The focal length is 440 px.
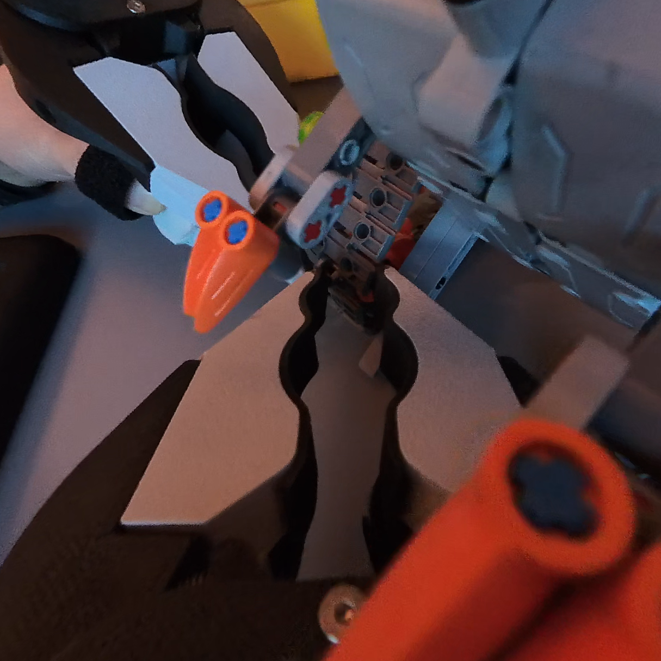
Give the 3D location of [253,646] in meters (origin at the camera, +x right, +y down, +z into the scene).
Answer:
(-0.008, 0.034, 0.050)

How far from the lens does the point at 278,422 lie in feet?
0.267

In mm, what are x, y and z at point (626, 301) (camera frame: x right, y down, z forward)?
(58, -6, 83)

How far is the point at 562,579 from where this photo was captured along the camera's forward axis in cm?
3.9

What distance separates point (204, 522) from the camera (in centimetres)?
6.6

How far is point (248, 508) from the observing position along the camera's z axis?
69 millimetres

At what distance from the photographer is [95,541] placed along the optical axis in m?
0.065

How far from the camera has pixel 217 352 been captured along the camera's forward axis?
0.099 m

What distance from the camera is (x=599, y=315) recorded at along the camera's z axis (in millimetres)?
165

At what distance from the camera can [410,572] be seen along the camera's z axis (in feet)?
0.145

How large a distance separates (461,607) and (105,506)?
0.177ft

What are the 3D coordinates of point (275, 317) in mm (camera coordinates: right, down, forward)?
(-13, -3, 109)

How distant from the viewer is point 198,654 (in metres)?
0.050
